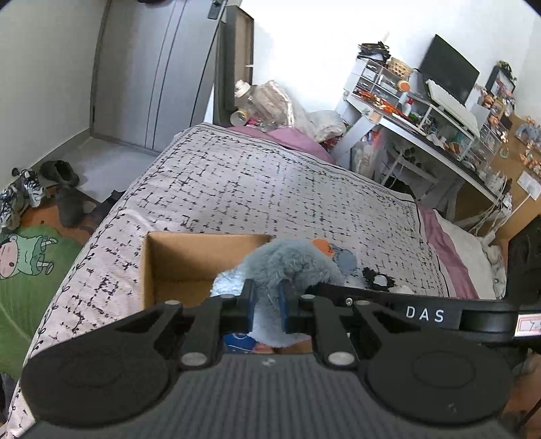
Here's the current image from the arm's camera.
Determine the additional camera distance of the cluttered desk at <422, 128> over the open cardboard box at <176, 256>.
0.643 metres
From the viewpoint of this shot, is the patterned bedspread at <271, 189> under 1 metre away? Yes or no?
yes
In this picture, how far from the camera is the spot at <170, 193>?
0.452 metres
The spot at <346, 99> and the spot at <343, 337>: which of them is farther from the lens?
the spot at <346, 99>
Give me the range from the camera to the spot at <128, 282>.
0.293 metres
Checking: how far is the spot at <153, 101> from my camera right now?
1.171 metres
